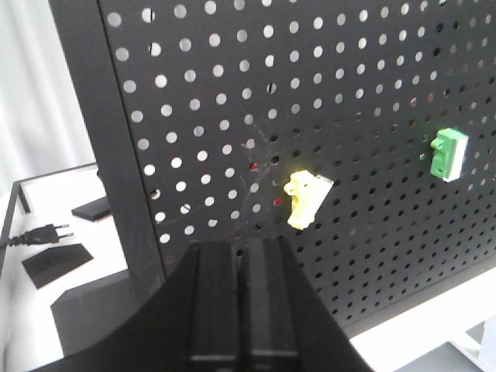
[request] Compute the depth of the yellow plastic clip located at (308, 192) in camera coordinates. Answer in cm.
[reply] 25.1
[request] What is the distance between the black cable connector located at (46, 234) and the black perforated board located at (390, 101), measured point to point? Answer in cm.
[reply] 40.4
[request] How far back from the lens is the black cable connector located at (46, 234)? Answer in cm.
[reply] 45.8
